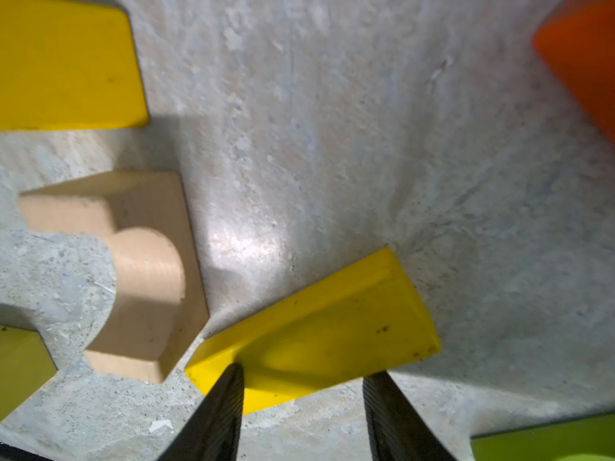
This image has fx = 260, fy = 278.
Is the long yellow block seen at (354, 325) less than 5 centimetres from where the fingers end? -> Yes
